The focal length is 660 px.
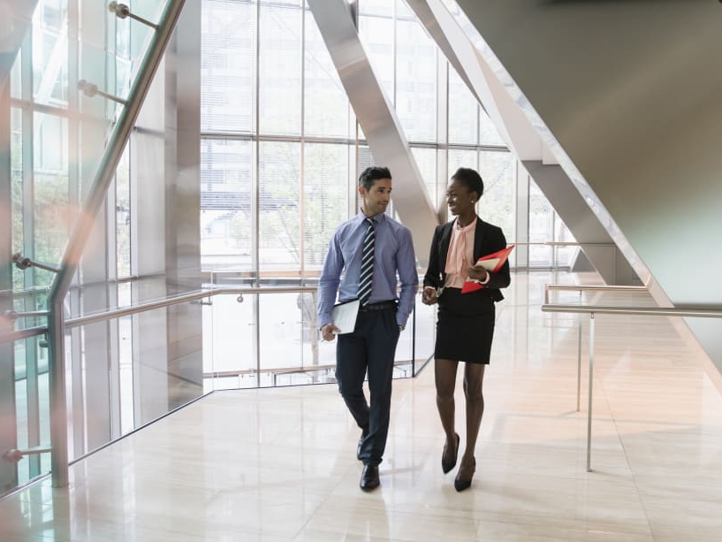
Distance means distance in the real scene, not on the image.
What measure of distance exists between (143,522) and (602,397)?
3451 mm

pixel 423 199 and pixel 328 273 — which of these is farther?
pixel 423 199

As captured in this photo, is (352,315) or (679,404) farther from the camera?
(679,404)

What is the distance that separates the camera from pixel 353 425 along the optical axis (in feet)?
14.7

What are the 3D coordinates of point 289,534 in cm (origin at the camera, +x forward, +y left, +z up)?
(287, 31, -114)

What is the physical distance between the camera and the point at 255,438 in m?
4.25

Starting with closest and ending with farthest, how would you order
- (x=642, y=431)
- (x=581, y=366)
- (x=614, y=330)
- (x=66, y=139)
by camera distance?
(x=66, y=139), (x=642, y=431), (x=581, y=366), (x=614, y=330)

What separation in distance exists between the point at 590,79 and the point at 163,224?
617cm

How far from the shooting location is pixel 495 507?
3.13 meters

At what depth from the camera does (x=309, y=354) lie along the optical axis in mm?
7051

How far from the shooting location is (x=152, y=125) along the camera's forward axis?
8421 millimetres

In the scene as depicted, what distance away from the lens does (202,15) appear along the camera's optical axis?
14.6 m

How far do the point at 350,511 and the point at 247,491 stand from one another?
0.58m

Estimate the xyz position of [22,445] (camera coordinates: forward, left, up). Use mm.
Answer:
(3537, 1792, -922)

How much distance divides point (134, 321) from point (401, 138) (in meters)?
6.79

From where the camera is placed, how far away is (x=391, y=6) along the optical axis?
1702 cm

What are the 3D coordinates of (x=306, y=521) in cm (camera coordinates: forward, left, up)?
(301, 25, -113)

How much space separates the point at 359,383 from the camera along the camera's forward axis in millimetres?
3618

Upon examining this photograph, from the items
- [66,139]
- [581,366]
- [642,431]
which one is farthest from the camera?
[581,366]

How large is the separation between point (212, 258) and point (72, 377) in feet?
32.4

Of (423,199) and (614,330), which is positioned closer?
(614,330)

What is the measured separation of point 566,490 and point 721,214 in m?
1.60

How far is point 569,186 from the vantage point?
13.7 meters
